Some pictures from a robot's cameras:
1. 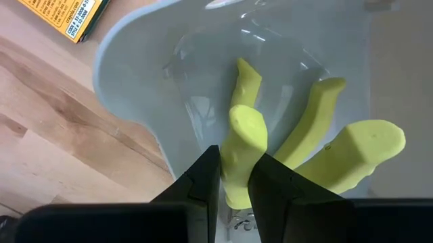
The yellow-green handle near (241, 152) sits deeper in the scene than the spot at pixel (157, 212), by 4.6 cm.
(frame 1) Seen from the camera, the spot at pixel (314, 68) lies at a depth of 14.4 cm.
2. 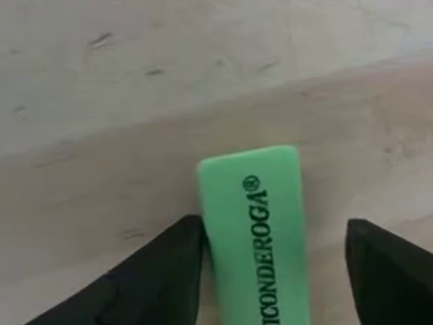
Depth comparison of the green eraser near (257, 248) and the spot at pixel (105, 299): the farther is the green eraser near (257, 248).
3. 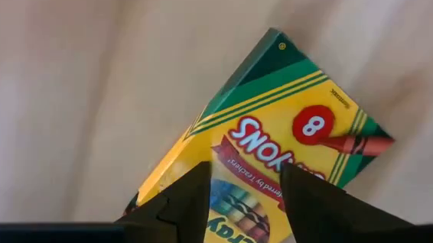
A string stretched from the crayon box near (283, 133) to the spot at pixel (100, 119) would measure 7.3 cm.
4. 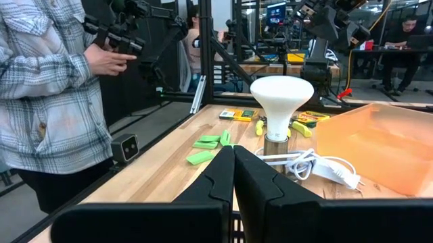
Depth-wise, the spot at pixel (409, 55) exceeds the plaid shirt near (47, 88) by 303.0 cm.
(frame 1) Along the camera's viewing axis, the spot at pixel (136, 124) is 16.2 cm out.
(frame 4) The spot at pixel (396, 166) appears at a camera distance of 40.9 cm.
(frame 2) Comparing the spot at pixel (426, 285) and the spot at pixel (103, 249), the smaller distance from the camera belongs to the spot at pixel (426, 285).
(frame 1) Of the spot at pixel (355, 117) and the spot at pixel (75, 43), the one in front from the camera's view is the spot at pixel (75, 43).
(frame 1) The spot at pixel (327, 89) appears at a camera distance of 12.5 cm.
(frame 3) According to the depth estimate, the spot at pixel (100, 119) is 10.1 cm from the camera.
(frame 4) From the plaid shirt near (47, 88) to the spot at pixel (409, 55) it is 469.7 cm.
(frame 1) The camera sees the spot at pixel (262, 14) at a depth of 13.1 cm.
